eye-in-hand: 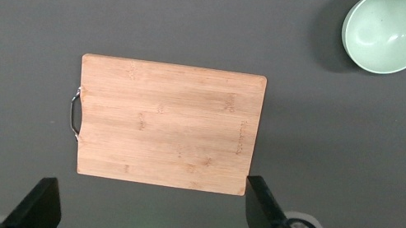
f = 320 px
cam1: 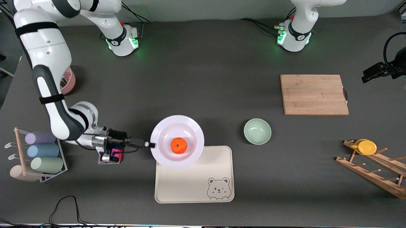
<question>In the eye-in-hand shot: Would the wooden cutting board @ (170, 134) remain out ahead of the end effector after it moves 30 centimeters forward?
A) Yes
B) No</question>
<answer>A</answer>
